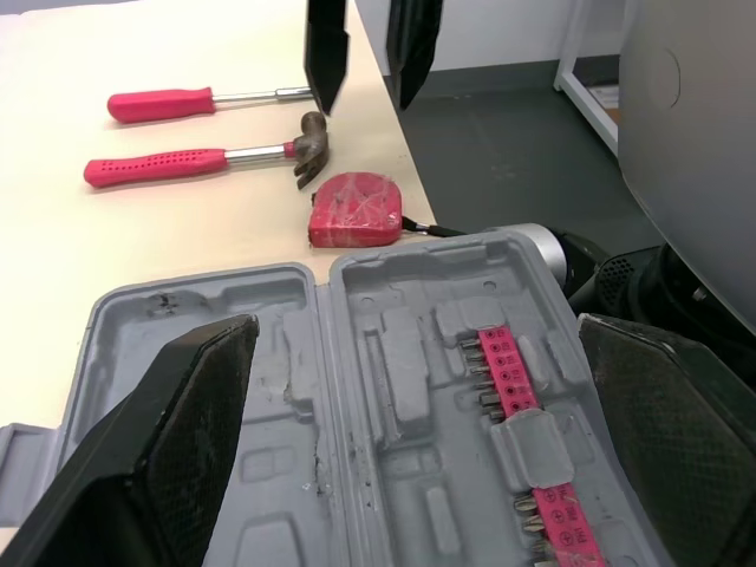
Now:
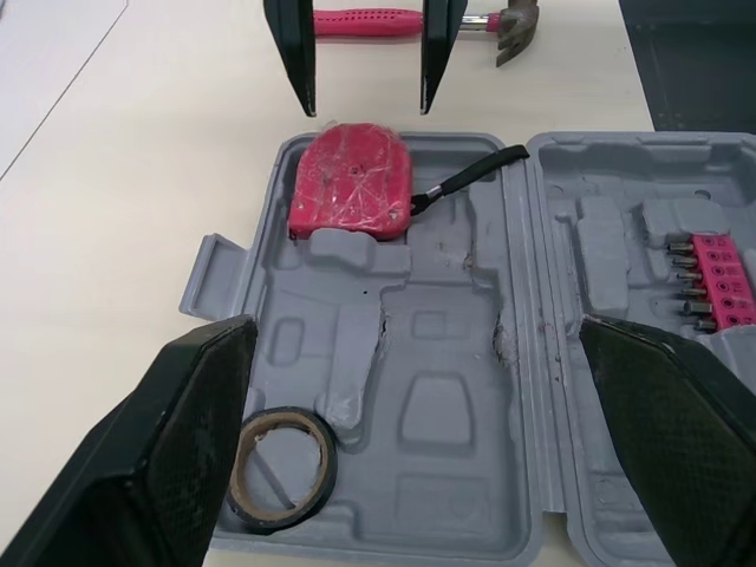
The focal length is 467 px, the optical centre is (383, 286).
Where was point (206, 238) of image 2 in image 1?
[1, 430]
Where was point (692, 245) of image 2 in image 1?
[479, 339]
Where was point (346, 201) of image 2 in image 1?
hidden
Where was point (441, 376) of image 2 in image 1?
[266, 522]
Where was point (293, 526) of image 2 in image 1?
out of view
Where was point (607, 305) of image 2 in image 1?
[411, 415]
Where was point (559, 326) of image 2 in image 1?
[367, 448]
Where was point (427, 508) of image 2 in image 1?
out of view
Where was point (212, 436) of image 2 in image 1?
on the gripper
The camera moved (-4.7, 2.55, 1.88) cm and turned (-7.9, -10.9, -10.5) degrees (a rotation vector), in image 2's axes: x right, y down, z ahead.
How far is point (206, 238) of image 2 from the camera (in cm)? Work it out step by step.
Same point in image 1: (1, 430)
Lens distortion: too large to triangulate
Estimated depth ≈ 20.0 cm
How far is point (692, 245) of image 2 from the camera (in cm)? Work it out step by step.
Same point in image 1: (479, 339)
Lens distortion: small
Corrected for the turn = (479, 339) rotated by (7.9, 10.9, 10.5) degrees = (569, 302)
Disparity in x = 569 - 692 = -123 px
Pixels from centre = 569 - 383 = 186 px
Depth = (focal length · move right - pixels from centre · move ahead) / disparity = (467 · (-4.7) - 186 · 1.88) / (-123) = (-2194.9 - 349.68) / (-123) = -2544.58 / (-123) = 20.7 cm
